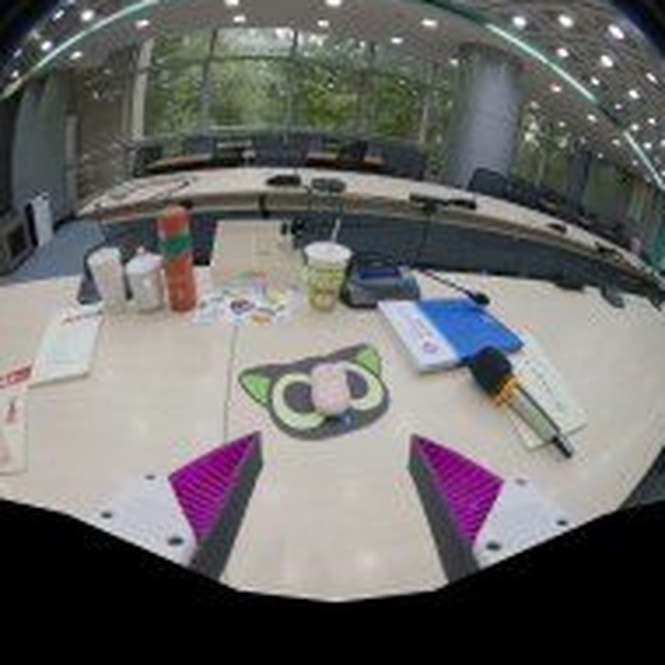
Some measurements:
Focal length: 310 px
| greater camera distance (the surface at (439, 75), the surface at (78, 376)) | The surface at (439, 75). |
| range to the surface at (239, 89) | 3.60 m. |
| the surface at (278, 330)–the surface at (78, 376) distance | 0.42 m. |
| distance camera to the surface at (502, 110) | 2.69 m. |
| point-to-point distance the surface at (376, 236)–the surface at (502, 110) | 2.93 m. |
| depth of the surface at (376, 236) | 2.17 m. |
